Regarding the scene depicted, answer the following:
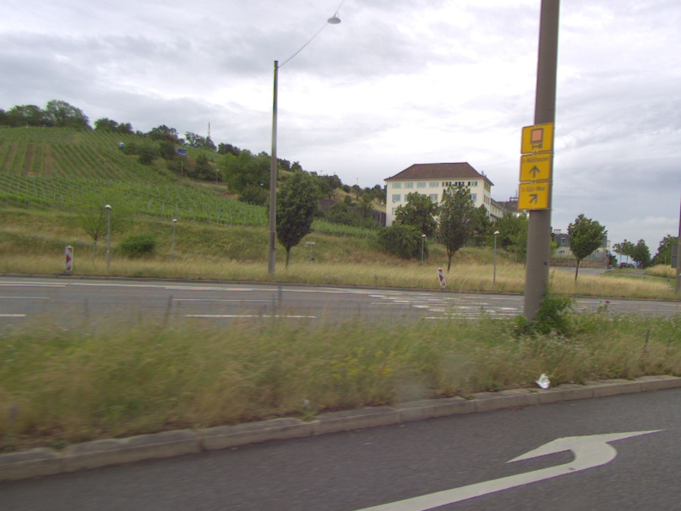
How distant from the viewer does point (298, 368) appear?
20.7ft

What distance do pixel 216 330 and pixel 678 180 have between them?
139ft

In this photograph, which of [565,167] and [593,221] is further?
[593,221]

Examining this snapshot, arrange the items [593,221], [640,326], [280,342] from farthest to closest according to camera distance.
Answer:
[593,221] > [640,326] > [280,342]

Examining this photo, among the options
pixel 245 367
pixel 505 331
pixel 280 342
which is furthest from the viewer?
pixel 505 331

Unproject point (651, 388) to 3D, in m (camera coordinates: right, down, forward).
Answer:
(4.32, 1.77, 7.26)

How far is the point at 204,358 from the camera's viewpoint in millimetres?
5655

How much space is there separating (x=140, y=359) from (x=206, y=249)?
5069cm

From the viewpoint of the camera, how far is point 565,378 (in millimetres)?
6968

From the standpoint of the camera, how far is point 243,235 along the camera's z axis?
59.5 meters

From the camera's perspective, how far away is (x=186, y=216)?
73766mm

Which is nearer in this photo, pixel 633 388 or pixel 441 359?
pixel 441 359

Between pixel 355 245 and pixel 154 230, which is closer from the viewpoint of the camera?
pixel 154 230

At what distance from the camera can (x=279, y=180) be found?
38.3 meters

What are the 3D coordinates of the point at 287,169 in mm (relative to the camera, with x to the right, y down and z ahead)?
(-3665, -5805, 38669)

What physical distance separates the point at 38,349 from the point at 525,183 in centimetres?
734

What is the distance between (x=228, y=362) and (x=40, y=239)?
46119mm

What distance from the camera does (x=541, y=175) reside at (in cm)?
877

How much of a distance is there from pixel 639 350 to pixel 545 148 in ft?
11.1

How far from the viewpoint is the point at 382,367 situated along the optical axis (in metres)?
5.63

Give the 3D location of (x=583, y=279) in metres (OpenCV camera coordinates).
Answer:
(19.33, 1.81, 42.15)

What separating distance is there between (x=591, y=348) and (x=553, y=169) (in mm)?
2876

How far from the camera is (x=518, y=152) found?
9.14 m
